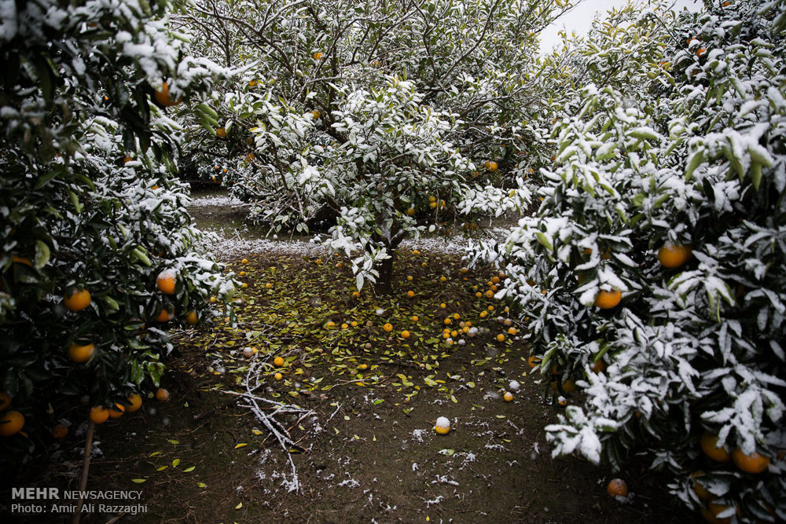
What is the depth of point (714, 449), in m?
1.297
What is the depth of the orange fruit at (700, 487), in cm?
134.4
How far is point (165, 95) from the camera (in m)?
1.397
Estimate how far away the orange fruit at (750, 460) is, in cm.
119.5
